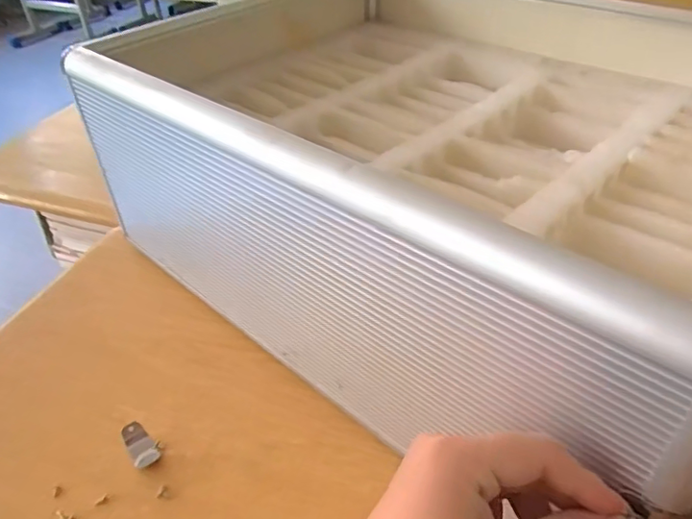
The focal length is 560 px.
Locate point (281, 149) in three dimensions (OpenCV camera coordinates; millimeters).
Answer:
(-34, -58, 298)

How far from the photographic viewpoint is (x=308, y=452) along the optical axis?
381 millimetres

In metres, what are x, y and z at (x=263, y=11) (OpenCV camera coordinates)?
(-0.084, -0.253, 0.572)

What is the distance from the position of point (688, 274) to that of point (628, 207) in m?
0.065

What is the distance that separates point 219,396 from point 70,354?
138 millimetres

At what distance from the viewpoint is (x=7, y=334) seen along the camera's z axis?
1.577 ft

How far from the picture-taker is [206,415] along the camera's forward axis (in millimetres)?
401

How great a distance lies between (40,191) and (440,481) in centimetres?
82.1

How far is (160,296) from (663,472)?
1.336 feet

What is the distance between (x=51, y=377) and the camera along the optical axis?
432 mm

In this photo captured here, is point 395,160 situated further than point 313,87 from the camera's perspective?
No

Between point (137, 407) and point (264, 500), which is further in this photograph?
point (137, 407)

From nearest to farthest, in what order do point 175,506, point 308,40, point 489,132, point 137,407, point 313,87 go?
1. point 175,506
2. point 137,407
3. point 489,132
4. point 313,87
5. point 308,40

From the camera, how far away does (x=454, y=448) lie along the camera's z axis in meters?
0.218

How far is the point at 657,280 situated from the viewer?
32.2 centimetres

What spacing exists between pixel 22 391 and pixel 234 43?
36.8 centimetres

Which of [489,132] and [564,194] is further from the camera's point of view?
[489,132]

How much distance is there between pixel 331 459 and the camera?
375 millimetres

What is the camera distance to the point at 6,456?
383 mm

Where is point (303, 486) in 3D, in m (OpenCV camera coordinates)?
(-0.028, 0.146, 0.362)

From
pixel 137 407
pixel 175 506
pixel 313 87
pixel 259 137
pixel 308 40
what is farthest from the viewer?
pixel 308 40

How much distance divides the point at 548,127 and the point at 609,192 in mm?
127

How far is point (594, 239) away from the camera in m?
0.348
